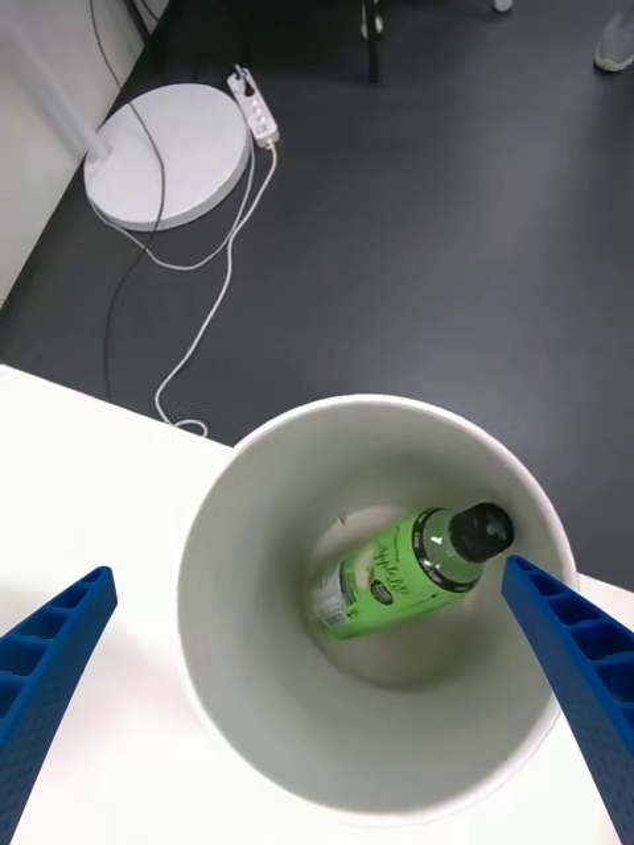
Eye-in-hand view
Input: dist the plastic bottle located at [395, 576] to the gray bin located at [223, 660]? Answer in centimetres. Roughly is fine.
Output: Around 12 centimeters.
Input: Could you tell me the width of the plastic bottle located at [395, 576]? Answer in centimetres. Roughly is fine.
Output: Around 6 centimeters across.
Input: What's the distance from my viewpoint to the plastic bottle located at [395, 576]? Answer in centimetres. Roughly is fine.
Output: 33 centimeters from the camera.
